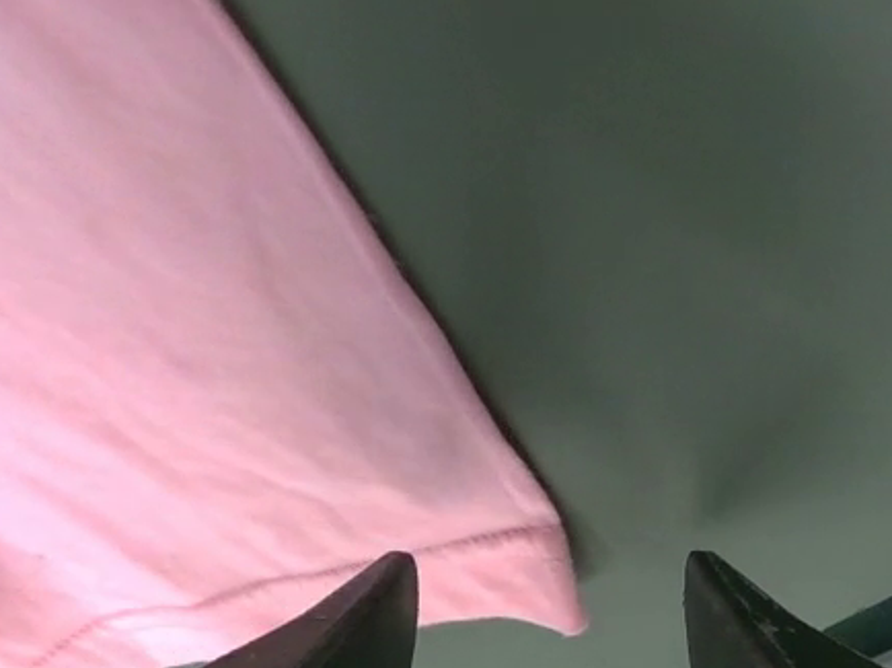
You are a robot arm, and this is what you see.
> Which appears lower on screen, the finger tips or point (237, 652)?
Point (237, 652).
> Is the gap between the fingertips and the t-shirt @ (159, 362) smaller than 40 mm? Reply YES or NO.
NO.
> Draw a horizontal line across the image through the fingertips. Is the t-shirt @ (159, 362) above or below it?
Above.
